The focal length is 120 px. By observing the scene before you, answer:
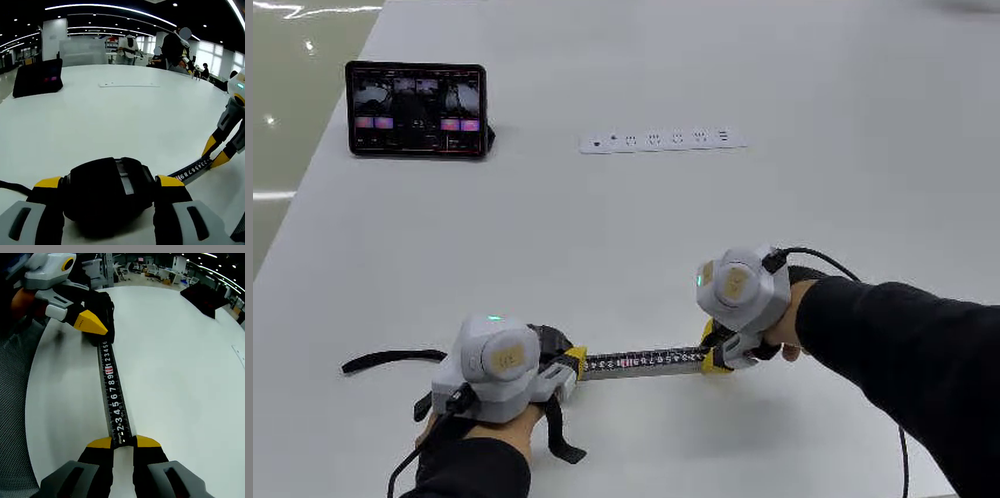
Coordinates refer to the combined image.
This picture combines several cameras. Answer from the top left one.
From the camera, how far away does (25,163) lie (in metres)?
0.139

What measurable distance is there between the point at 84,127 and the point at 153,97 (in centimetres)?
28.6

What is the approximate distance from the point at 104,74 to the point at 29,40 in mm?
5718

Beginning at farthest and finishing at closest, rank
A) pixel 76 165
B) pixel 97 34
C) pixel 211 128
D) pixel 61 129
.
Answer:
pixel 97 34 > pixel 211 128 > pixel 61 129 > pixel 76 165

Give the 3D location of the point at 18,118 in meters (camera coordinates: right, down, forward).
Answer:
(-0.282, -0.013, 0.230)

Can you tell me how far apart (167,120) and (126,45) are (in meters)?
2.576

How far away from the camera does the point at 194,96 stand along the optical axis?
1.773 ft

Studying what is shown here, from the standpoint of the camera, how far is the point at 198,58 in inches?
168.54

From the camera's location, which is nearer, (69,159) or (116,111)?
(69,159)

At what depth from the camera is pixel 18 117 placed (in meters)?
0.233

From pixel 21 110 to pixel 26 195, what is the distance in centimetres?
28.3

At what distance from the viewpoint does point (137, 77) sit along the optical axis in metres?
0.646

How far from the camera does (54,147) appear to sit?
7.12 inches

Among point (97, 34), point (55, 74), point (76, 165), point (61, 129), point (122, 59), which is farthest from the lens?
point (97, 34)

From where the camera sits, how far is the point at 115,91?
426 mm

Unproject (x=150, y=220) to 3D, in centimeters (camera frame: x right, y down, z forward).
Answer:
(3.8, 12.3, 10.7)

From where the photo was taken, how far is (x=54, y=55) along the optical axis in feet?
11.401

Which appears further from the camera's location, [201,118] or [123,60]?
[123,60]

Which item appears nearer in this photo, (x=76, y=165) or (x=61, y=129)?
(x=76, y=165)

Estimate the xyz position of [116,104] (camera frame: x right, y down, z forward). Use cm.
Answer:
(-1.7, -5.2, 33.7)

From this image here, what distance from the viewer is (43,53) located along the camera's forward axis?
3.231 metres

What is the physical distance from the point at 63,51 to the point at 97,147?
1.039 meters

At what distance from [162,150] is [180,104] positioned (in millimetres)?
272
